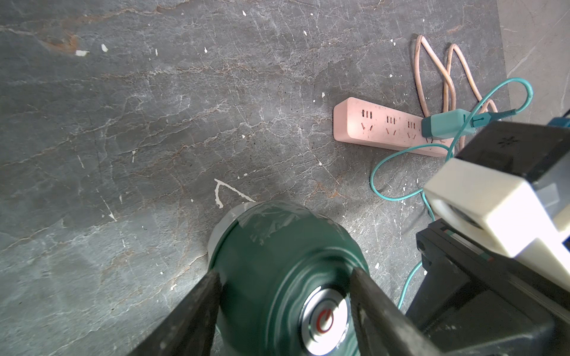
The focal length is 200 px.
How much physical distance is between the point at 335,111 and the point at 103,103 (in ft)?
0.709

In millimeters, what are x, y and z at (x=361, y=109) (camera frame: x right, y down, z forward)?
(88, -65, 227)

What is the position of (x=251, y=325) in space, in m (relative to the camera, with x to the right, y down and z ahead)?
(-0.013, 0.056, 0.077)

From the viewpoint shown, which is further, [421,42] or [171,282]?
[421,42]

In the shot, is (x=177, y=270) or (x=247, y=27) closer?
(x=177, y=270)

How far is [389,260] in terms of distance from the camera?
0.275m

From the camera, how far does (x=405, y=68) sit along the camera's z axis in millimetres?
316

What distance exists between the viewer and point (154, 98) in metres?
0.161

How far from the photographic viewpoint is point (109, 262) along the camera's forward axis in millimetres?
143

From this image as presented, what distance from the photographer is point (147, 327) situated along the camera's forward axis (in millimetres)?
151

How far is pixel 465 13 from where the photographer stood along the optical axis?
1.405 feet

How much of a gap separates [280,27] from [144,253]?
238 mm

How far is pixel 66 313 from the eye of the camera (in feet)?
0.432

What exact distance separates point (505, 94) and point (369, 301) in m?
0.717

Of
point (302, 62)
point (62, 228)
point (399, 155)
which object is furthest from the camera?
point (399, 155)

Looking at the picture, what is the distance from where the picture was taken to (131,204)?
0.494 feet

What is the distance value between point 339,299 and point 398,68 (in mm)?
333
